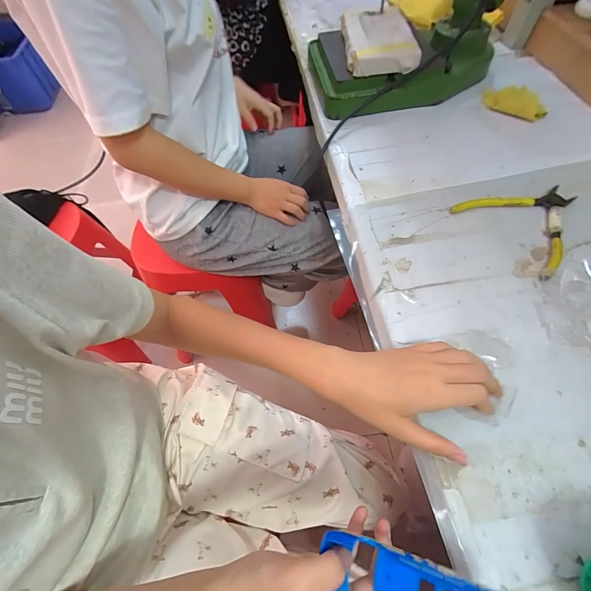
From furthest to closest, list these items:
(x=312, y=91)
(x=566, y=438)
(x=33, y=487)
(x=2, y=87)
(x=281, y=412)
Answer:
1. (x=2, y=87)
2. (x=312, y=91)
3. (x=281, y=412)
4. (x=566, y=438)
5. (x=33, y=487)

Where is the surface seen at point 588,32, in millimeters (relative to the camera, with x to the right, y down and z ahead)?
(486, -436, 509)

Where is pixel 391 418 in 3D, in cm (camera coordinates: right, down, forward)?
(7.8, 10.0, 25.1)

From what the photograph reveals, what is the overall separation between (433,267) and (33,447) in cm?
40.5

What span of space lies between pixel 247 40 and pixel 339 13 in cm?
27.5

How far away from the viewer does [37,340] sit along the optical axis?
0.696ft

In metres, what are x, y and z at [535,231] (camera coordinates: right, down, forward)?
(0.295, -0.079, 0.378)

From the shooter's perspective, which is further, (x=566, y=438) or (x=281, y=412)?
(x=281, y=412)

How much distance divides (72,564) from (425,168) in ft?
2.013

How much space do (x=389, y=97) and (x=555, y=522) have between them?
1.869 ft

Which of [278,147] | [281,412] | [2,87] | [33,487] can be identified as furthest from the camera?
[2,87]

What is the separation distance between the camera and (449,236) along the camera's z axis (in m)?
0.378

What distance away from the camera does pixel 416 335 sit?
0.319m

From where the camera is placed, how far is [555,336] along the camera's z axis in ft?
1.009

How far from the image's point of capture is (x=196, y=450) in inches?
16.96

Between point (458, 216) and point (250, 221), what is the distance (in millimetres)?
351

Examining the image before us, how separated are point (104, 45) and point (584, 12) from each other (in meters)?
0.780

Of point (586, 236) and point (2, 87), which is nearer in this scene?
point (586, 236)

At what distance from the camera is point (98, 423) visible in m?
0.312

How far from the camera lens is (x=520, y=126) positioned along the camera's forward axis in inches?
18.89

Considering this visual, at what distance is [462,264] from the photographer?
0.355m

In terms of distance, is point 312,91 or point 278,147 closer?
point 312,91

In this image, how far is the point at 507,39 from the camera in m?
0.648
